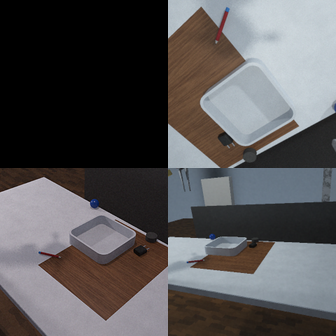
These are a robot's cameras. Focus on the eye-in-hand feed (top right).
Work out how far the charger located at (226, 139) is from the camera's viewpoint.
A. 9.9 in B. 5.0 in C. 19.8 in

C

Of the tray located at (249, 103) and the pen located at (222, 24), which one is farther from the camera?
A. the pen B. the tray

B

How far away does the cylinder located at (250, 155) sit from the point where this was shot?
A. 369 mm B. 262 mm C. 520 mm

C

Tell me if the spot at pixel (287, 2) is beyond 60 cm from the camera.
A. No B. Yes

A

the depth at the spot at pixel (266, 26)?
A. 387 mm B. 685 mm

A

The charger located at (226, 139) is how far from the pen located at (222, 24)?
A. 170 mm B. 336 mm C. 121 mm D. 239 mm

B

